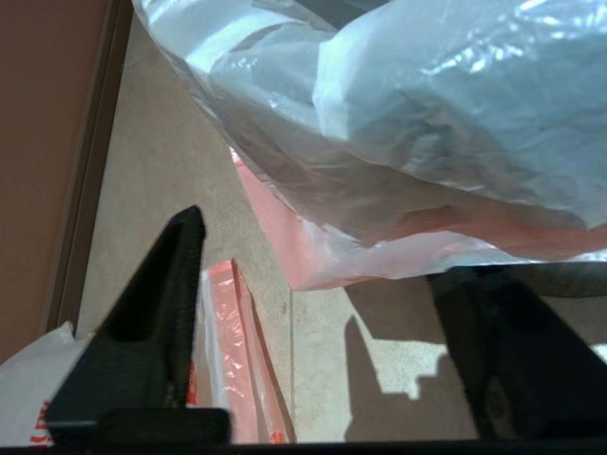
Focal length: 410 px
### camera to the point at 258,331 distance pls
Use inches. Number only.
13.2

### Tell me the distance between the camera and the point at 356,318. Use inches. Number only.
12.2

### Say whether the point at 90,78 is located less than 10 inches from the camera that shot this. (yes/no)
no

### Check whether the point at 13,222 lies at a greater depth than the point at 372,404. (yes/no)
yes

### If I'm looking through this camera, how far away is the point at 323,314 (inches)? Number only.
12.6

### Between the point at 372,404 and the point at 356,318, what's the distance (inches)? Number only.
2.4

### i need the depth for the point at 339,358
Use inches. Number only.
12.0

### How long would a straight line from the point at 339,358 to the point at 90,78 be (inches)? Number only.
21.1

